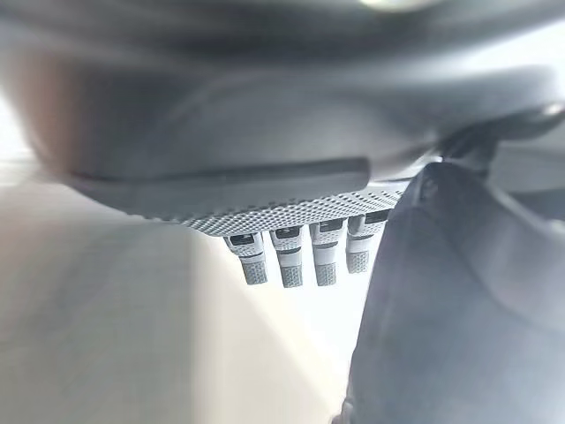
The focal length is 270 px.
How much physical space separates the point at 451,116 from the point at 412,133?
1.1cm

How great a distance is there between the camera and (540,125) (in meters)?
0.08

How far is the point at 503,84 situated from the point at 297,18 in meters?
0.06

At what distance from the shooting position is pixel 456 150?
8.6 cm

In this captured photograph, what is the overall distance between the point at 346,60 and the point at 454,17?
0.03 m

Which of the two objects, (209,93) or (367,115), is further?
(367,115)

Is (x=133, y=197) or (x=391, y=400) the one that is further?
(x=391, y=400)

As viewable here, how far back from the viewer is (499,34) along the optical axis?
6.1 centimetres

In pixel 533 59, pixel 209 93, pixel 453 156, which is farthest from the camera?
pixel 453 156

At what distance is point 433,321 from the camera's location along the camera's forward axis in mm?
75

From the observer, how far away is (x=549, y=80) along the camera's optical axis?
0.07m

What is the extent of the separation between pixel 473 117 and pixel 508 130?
0.037ft

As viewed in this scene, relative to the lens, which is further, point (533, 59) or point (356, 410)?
point (356, 410)

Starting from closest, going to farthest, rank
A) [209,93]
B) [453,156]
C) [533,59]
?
[209,93] < [533,59] < [453,156]

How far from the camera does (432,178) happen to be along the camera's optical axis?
3.40 inches

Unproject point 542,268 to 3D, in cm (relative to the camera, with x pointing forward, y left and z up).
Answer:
(5.7, -5.3, -1.0)

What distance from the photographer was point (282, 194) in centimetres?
6.9

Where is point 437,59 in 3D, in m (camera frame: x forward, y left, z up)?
(0.068, -0.036, 0.042)

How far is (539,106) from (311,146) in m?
0.07

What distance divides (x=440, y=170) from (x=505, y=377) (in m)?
0.06

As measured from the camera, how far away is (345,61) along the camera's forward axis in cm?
6.7

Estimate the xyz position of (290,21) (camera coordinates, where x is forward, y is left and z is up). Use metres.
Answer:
(0.061, 0.001, 0.046)

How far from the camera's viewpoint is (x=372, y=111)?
0.07 meters
